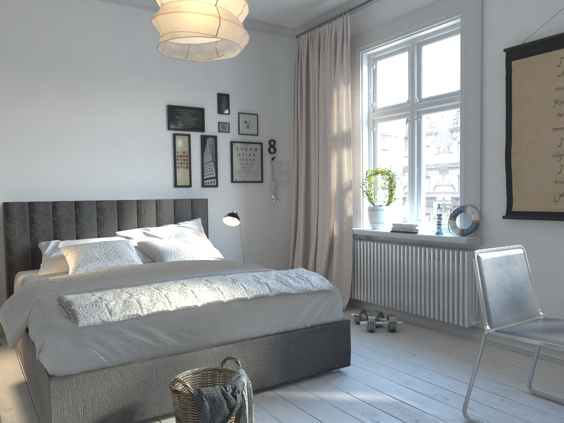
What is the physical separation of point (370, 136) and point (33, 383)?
3310 mm

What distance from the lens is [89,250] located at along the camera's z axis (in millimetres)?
3449

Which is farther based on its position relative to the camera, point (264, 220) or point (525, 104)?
point (264, 220)

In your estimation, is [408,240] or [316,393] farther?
[408,240]

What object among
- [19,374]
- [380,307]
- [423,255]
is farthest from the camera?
[380,307]

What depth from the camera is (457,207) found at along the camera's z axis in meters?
3.82

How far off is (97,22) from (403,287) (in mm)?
3404

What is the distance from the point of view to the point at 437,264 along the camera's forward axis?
367 cm

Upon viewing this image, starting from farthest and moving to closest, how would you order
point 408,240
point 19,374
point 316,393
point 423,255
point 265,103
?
point 265,103 → point 408,240 → point 423,255 → point 19,374 → point 316,393

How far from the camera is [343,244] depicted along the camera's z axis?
446 centimetres

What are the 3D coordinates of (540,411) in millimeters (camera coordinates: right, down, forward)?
(1257, 929, 2374)

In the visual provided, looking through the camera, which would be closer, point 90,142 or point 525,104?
point 525,104

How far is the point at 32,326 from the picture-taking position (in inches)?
94.8

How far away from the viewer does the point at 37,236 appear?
3.82m

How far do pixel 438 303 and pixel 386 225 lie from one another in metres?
0.85

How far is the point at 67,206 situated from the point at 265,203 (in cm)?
196

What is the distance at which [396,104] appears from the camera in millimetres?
4270

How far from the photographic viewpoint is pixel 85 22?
411 centimetres

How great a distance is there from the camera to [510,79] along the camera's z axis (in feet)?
10.6

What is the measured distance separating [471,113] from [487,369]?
1767 mm

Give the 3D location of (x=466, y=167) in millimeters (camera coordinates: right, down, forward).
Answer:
(1346, -385, 3567)

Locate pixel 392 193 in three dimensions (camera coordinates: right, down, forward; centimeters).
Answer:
(96, -24, 423)

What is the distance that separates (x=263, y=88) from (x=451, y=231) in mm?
2448
